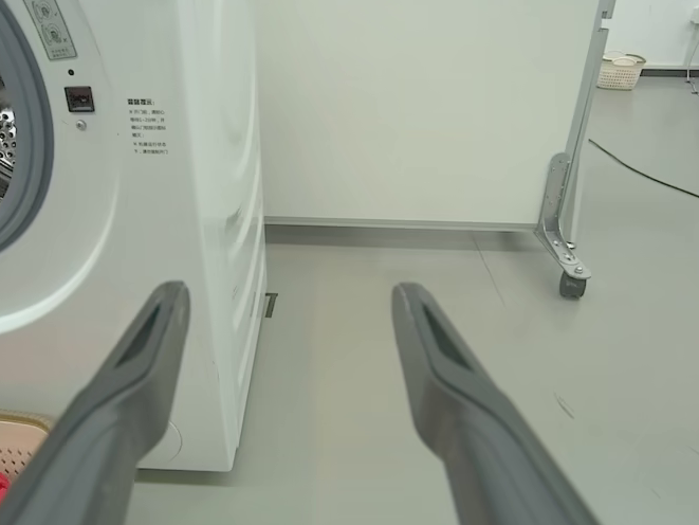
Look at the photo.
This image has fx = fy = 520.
Operator: Find the depth of the point at [587, 414]. No need to be exact.
Robot: 789 millimeters
Operator: dist the point at [317, 338] to the point at [690, 418]? No need to be exact.
Robot: 543 millimeters
Operator: Is the point at [317, 338] or the point at [252, 492] the nearer one?
Robot: The point at [252, 492]
Operator: Could you estimate how far the point at [247, 164] is from the camera? No need to be exact.
Robot: 675 millimeters
Operator: Depth of the point at [690, 418] from the viewer? No need to be exact.
Robot: 794 millimeters
Operator: Find the distance between the point at [338, 185] and the camera. No need to be exact.
Robot: 1091 millimeters
Operator: Find out if the point at [128, 158] is farther than 220 millimeters from the camera
Robot: Yes
